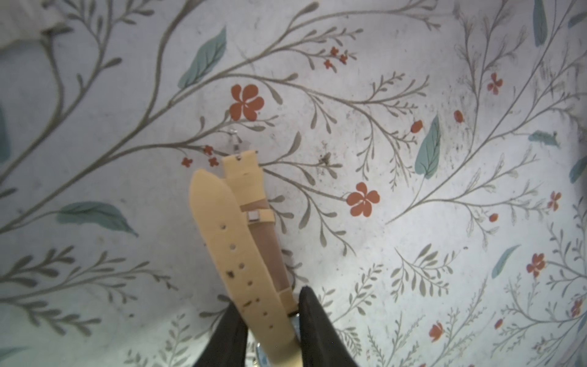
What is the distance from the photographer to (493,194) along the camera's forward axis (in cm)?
13.9

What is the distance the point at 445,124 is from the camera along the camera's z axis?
0.121 m

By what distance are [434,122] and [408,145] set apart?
0.069ft

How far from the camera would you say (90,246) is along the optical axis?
0.272 ft

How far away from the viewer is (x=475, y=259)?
144mm

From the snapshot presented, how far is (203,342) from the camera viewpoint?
0.100 metres

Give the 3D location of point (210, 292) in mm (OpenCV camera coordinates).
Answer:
(-33, 49, 98)

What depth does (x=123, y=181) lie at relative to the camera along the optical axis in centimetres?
8.2

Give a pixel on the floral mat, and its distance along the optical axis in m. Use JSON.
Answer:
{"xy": [413, 254], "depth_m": 0.128}

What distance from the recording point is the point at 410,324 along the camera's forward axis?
138 millimetres

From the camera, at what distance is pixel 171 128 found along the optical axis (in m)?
0.085

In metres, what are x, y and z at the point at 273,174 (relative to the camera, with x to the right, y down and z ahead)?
(-0.003, -0.004, 0.100)

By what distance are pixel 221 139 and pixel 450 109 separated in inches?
5.19

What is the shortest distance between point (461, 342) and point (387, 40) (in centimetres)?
20.3

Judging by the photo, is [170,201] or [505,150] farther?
[505,150]

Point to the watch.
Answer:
(228, 228)

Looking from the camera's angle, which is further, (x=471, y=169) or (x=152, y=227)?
(x=471, y=169)

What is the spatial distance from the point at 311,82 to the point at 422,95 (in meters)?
0.066

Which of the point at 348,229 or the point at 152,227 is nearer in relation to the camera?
the point at 152,227
